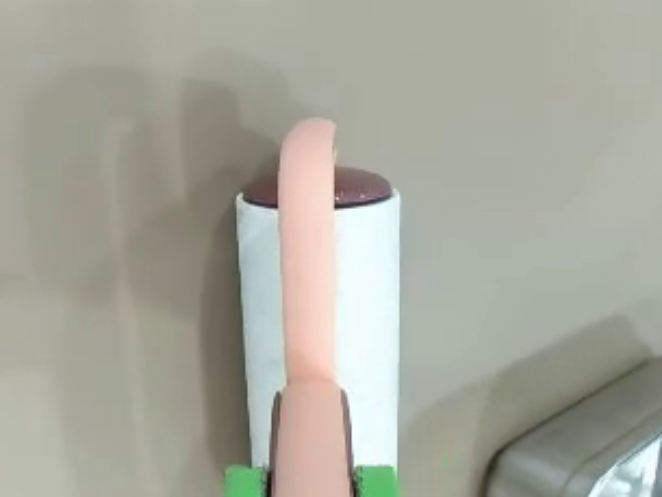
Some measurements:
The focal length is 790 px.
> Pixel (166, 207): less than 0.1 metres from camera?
No.
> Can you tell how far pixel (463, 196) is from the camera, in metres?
0.289 metres.
